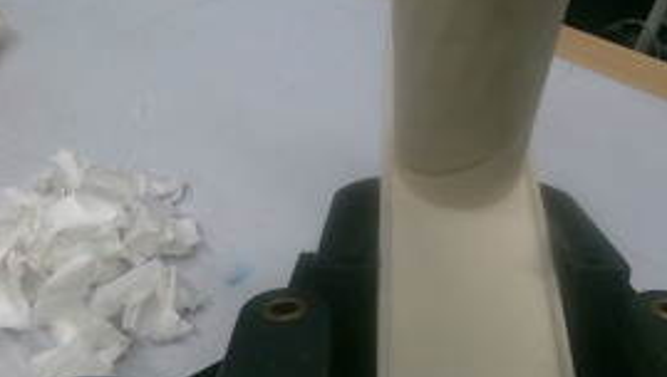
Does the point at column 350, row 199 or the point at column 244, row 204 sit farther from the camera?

The point at column 244, row 204

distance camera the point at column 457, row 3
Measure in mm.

Roughly 71 mm

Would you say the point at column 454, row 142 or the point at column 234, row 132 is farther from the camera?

The point at column 234, row 132

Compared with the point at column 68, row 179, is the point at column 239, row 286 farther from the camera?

No

